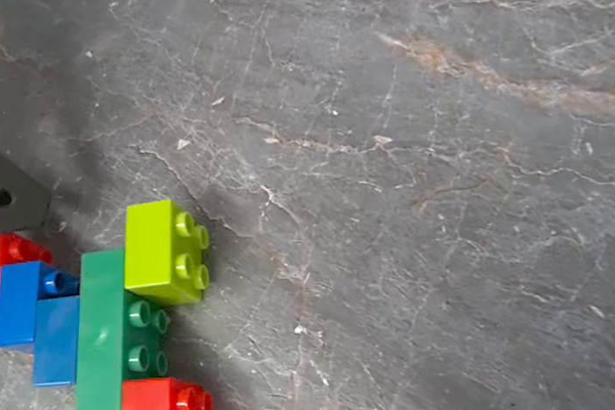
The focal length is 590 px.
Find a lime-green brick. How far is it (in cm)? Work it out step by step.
Location: (164, 232)
Edges: (125, 252), (204, 252)
Span in pixels = 204 − 125 = 79 px
True span ≈ 3.2 cm
Distance = focal length × true span ÷ span in pixels = 590 × 3.2 ÷ 79 = 23.9 cm
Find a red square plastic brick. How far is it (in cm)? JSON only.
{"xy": [164, 406], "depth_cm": 20.4}
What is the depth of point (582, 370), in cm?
19.6
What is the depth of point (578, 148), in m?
0.21
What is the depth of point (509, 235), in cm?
21.4
